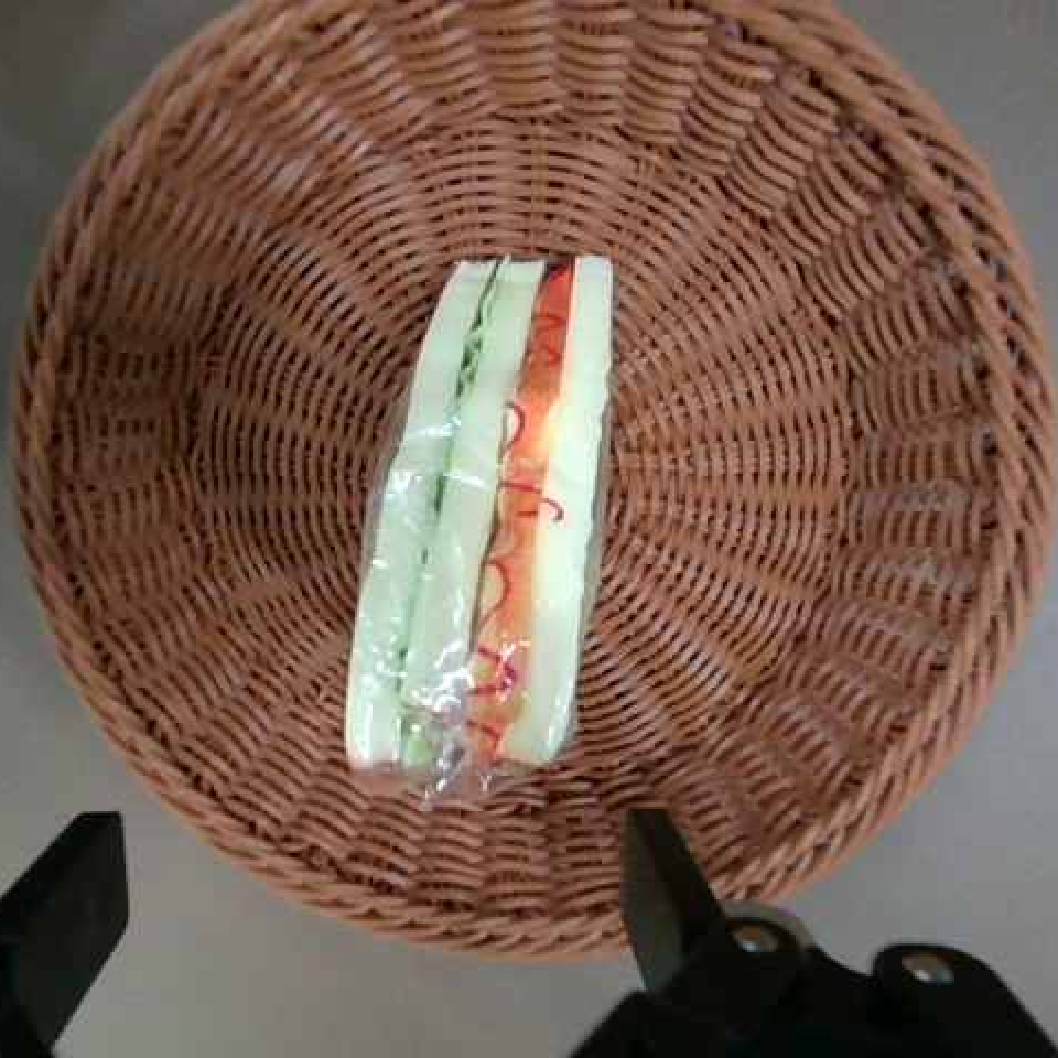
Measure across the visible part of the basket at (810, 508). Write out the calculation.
Real size ≈ 29.3 cm
Opposite edges: (14, 478), (1054, 478)
Size in pixels = 1054 - 14 = 1040 px
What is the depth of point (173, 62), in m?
0.229
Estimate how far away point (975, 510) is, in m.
0.233
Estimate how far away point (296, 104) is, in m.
0.246
